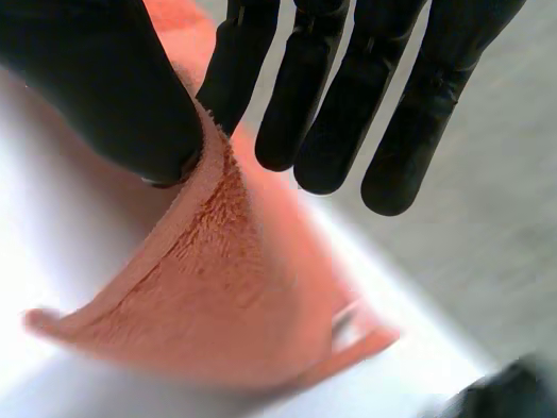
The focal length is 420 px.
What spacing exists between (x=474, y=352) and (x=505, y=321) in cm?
5.8

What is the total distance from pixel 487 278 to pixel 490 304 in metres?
0.04

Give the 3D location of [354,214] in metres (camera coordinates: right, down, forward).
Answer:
(0.107, 0.007, 0.600)

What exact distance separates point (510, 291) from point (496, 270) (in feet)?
0.10

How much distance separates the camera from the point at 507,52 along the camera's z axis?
1.617ft

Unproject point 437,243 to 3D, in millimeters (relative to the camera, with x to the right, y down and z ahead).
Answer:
(208, 45, 558)

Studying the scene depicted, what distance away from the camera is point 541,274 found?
0.51m

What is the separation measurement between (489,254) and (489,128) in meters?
0.16

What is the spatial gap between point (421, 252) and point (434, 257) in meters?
0.02

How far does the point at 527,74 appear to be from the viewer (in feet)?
1.60

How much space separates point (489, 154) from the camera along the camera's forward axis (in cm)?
51.7

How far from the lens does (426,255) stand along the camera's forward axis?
0.57 metres

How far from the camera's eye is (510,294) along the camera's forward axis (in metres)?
0.53

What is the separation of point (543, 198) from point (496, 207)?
49 millimetres

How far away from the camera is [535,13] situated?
0.48 m

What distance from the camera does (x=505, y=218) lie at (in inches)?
20.46

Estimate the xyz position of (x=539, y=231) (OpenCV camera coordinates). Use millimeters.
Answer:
(308, 26, 506)

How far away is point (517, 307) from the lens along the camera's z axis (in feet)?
1.74
